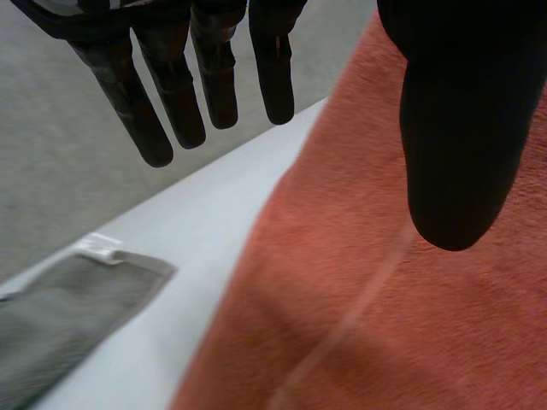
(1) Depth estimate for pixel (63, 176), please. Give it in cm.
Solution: The distance between the lens and pixel (63, 176) is 56.8 cm.
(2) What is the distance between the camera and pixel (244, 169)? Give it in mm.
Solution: The estimated depth of pixel (244, 169) from the camera is 568 mm.
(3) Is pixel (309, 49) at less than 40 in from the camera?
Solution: yes
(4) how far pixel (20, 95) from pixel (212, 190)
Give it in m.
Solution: The straight-line distance between pixel (20, 95) and pixel (212, 190) is 0.332 m.
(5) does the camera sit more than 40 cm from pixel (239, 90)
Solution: yes
